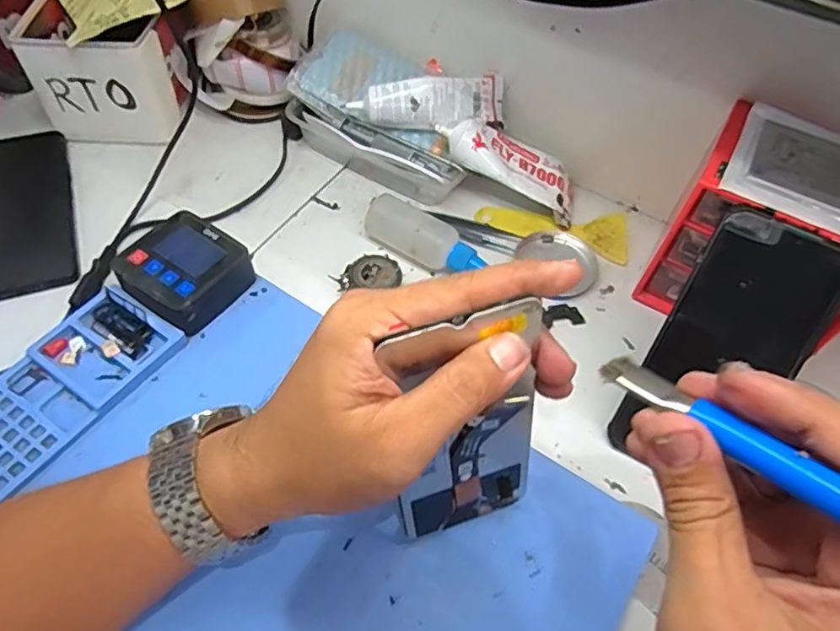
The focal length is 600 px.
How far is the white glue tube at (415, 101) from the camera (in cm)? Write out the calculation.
Edge pixels: (345, 104), (502, 103)
Real span ≈ 12.9 cm
Apparent span = √((502 - 345)² + (104 - 103)²) = 157 px
Depth = focal length · real span / apparent span = 600 · 12.9 / 157 = 49.3 cm
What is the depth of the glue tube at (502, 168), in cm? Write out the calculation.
Edge pixels: (439, 128), (572, 208)
Real span ≈ 12.5 cm
Apparent span = √((572 - 439)² + (208 - 128)²) = 155 px
Depth = focal length · real span / apparent span = 600 · 12.5 / 155 = 48.4 cm
